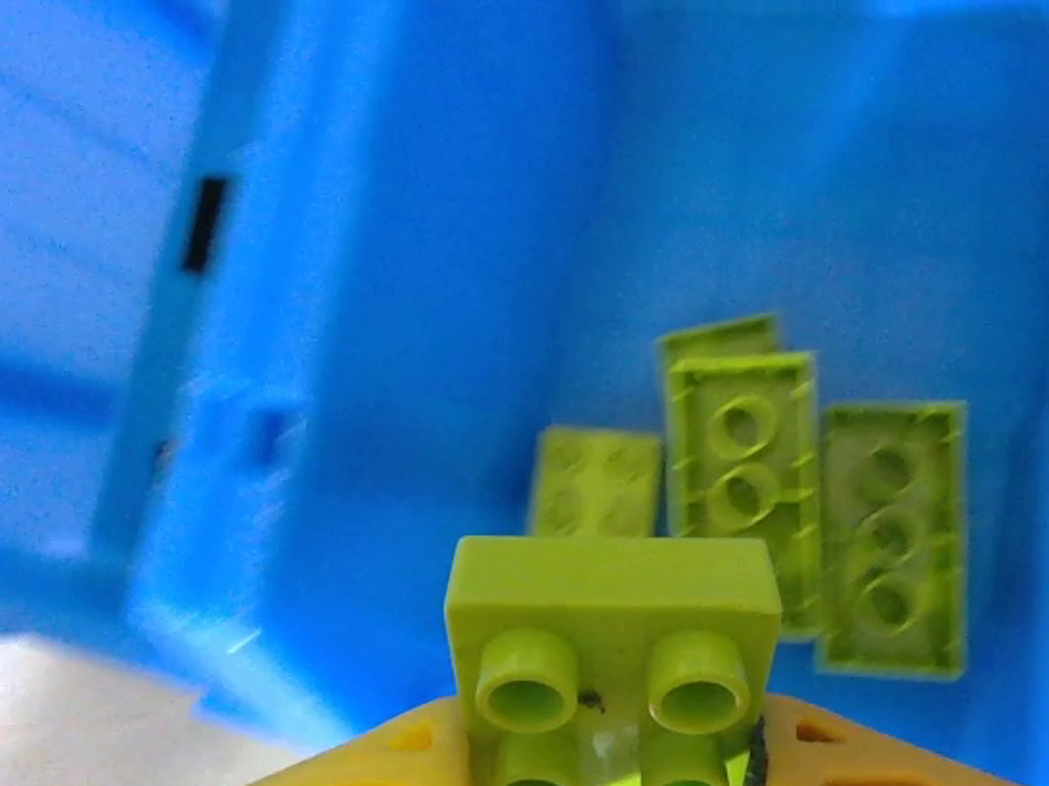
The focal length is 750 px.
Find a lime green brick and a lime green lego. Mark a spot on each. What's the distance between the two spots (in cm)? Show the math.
Lime green brick: at (598, 477), depth: about 19.5 cm
Lime green lego: at (609, 658), depth: about 7.4 cm
Gap across the image: about 1.6 cm
Depth gap = 19.5 - 7.4 = 12.1 cm
Straight-line distance = sqrt(gap across the image^2 + depth gap^2) = sqrt(1.6^2 + 12.1^2) = 12.2 cm
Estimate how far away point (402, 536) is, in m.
0.153
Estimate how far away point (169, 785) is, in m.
0.238
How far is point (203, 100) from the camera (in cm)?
26.3
